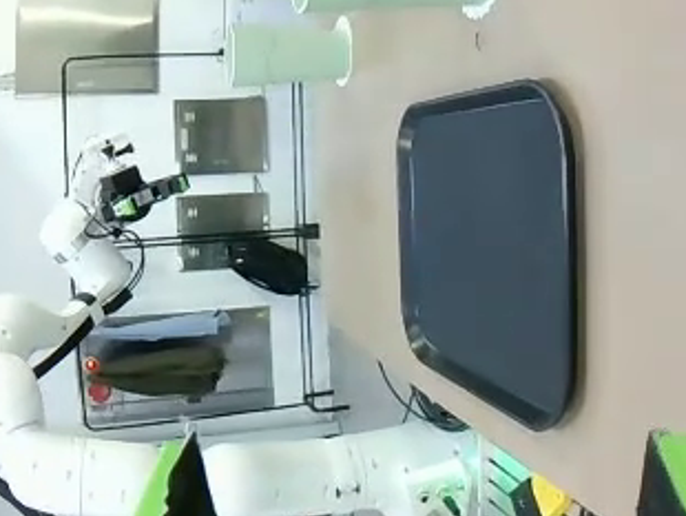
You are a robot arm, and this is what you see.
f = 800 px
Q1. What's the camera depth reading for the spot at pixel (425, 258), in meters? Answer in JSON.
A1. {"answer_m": 0.81}

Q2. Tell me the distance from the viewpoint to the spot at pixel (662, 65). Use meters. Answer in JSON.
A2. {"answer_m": 0.43}

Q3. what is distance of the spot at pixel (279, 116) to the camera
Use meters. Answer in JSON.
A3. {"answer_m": 4.48}

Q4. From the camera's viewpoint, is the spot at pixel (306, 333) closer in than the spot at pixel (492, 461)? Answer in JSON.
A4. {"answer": false}

